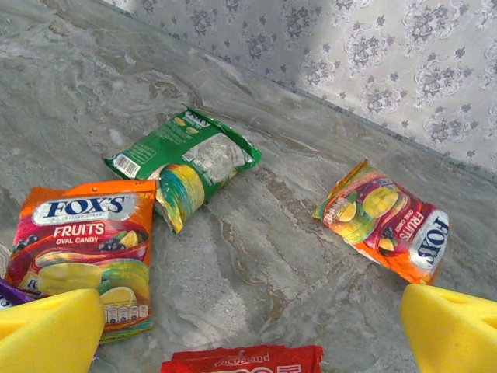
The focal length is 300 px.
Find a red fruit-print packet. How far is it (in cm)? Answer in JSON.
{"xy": [262, 359], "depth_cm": 22.9}
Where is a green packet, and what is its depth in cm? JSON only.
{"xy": [194, 153], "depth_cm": 35.4}
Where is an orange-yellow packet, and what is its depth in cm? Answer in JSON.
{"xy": [394, 228], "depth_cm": 35.6}
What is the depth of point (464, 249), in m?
0.398
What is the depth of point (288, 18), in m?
0.481
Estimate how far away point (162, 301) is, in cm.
29.4
